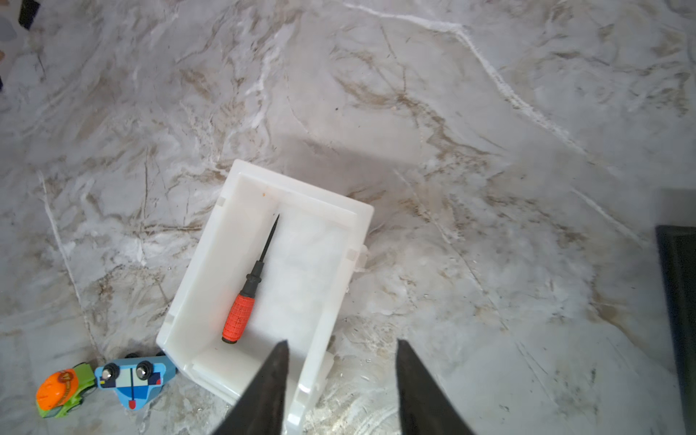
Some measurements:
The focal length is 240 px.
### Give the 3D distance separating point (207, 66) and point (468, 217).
368mm

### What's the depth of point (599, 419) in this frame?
186mm

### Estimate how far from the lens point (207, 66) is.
327mm

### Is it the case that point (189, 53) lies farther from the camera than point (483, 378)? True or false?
True

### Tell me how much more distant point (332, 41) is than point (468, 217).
67mm

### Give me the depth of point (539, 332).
204mm

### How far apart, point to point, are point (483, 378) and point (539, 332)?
59mm

